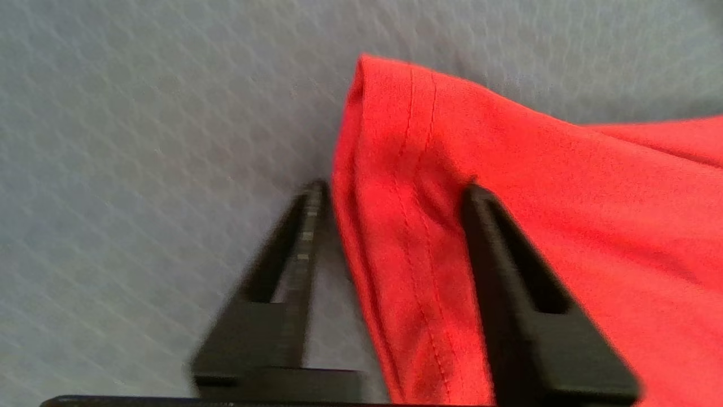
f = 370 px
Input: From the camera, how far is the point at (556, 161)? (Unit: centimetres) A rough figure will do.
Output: About 12 centimeters
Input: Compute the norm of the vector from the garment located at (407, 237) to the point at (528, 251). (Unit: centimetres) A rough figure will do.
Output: About 4 centimeters
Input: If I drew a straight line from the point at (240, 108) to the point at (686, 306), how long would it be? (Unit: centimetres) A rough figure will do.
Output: About 17 centimeters
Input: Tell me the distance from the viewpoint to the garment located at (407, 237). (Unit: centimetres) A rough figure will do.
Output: About 12 centimeters
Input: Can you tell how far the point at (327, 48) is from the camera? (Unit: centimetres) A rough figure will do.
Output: About 12 centimeters
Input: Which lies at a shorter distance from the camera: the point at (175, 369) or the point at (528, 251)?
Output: The point at (528, 251)
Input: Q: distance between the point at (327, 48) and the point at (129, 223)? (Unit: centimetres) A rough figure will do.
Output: About 9 centimeters
